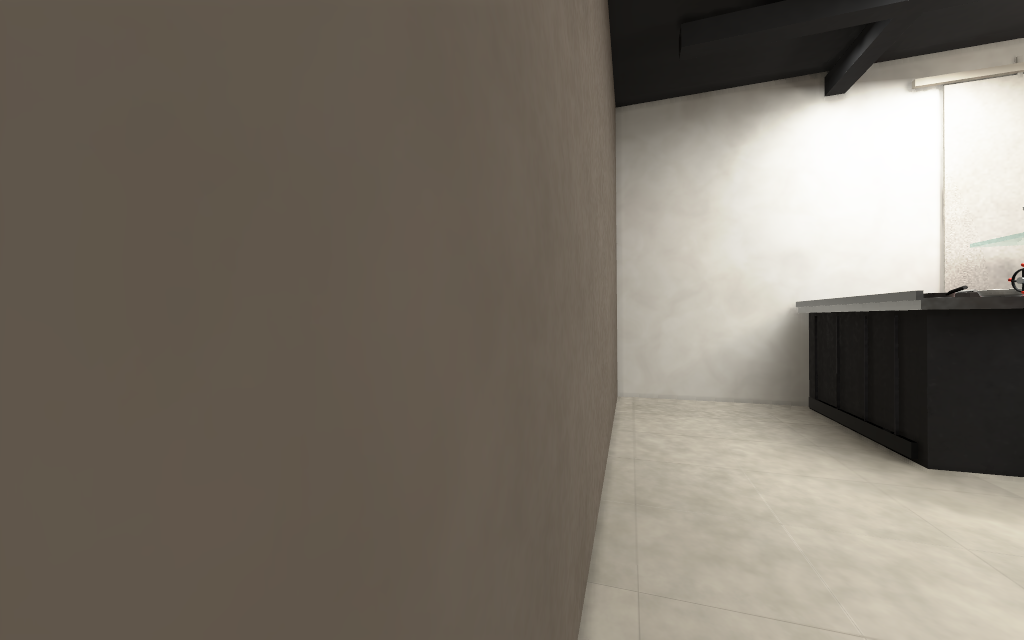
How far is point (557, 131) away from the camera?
2.419 feet

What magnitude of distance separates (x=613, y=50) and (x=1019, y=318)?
9.924ft

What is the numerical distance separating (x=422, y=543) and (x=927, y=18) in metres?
4.643

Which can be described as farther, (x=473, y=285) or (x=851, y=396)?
(x=851, y=396)

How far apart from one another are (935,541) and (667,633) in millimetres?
1196

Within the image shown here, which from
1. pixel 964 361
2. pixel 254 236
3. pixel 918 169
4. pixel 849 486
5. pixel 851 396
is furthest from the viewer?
pixel 918 169

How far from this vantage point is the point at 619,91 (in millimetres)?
3612

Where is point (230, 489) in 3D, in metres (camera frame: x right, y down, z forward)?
(-0.099, 0.060, 0.132)

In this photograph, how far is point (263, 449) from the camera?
144 millimetres

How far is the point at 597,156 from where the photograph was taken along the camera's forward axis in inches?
65.19

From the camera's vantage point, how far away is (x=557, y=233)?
2.395ft

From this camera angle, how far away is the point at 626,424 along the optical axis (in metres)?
2.877

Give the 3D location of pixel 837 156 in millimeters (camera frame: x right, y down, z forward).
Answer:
(2887, -1450, 3323)

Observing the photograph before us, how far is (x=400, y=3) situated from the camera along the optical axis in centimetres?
23.2

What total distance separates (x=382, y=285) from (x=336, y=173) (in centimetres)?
6.2

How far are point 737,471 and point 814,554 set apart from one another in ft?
2.340

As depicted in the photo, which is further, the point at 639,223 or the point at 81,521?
the point at 639,223

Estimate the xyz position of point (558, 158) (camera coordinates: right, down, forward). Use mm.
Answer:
(93, -321, 746)

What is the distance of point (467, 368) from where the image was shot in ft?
1.062

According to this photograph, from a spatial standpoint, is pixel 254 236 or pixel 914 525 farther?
pixel 914 525

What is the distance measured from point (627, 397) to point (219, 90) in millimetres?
4029

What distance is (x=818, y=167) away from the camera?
11.043 feet

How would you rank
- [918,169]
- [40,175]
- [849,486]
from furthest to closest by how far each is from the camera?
[918,169], [849,486], [40,175]
